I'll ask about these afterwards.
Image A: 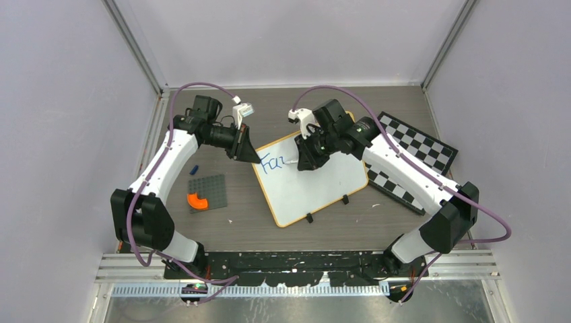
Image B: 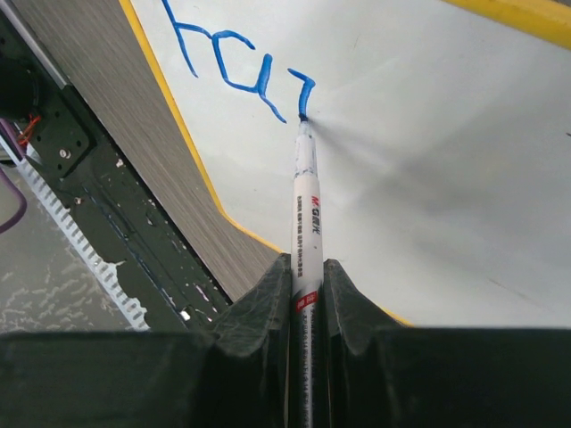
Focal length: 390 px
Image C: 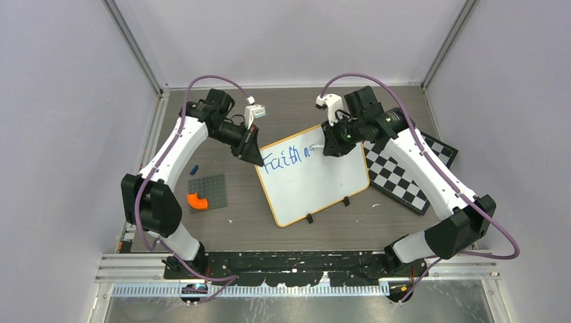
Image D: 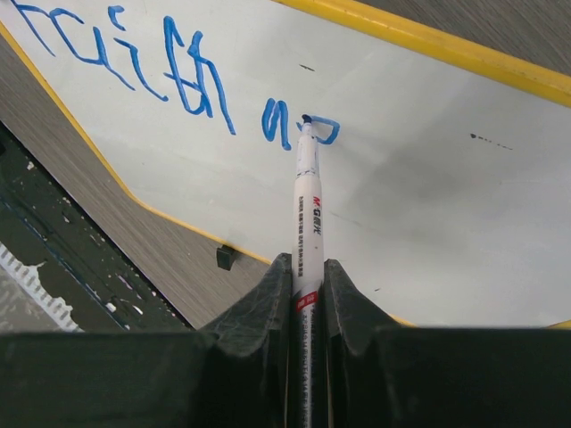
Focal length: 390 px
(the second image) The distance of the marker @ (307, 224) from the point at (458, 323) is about 17.5 centimeters.
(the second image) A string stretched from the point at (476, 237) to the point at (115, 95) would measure 38.7 centimeters.
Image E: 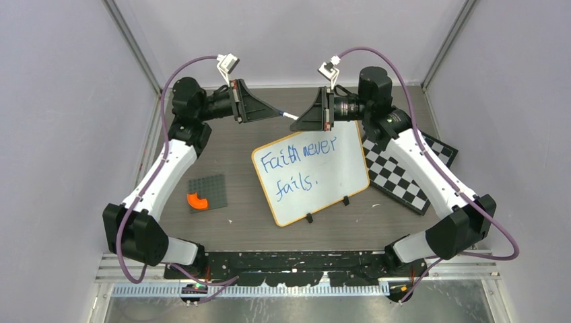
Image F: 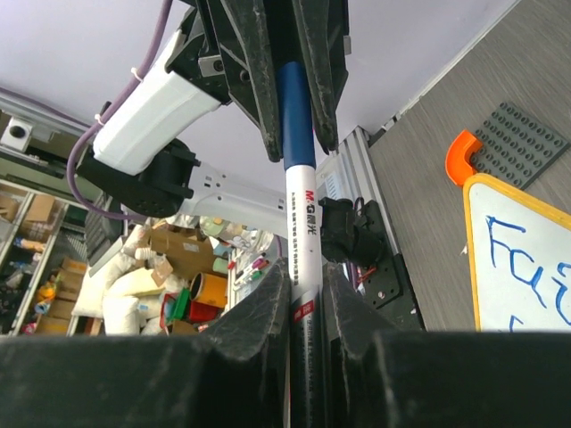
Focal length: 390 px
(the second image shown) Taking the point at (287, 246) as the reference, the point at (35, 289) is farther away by 16.6 centimeters.
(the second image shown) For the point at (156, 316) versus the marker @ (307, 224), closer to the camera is the marker @ (307, 224).
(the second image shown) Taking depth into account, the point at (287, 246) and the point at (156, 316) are 19.9 centimeters apart.
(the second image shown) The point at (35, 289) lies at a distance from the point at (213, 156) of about 39.3 centimeters.
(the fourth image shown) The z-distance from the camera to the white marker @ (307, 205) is 13.2 centimeters.
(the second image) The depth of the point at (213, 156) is 25.5 centimeters.
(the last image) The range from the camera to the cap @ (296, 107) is 13.7 centimeters.
